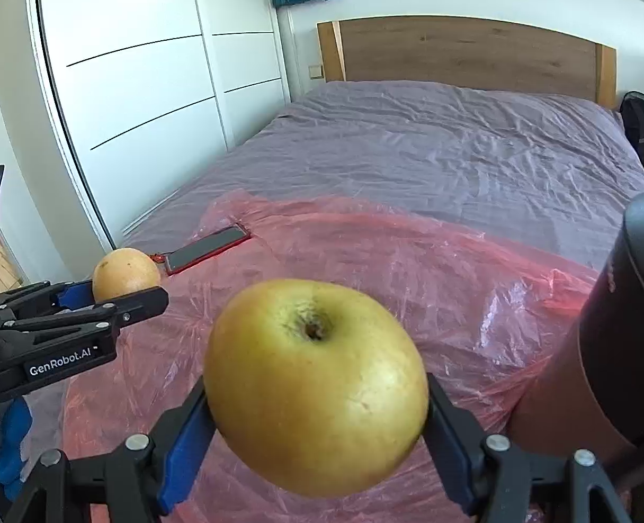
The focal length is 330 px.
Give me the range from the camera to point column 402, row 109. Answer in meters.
Approx. 1.126 m.

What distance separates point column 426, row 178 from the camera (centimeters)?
Approx. 64.7 cm.

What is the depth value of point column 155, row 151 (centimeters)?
Approx. 100.3 cm.

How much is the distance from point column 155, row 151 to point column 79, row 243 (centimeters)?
Approx. 43.3 cm.

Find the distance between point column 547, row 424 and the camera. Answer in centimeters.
Approx. 16.6 cm.

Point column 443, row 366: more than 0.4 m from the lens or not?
No.

